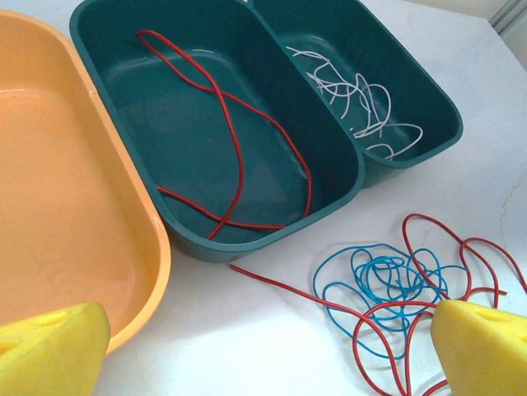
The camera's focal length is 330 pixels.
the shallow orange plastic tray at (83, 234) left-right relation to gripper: left
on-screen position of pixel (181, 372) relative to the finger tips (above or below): below
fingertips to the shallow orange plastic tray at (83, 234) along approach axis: 12.2 centimetres
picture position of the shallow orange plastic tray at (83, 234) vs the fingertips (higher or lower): higher
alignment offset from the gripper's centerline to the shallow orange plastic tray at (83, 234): left 12.9 centimetres, down 4.9 centimetres
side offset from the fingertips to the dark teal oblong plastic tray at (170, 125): left 8.8 centimetres
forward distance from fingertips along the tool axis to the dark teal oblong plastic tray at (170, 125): 22.3 centimetres
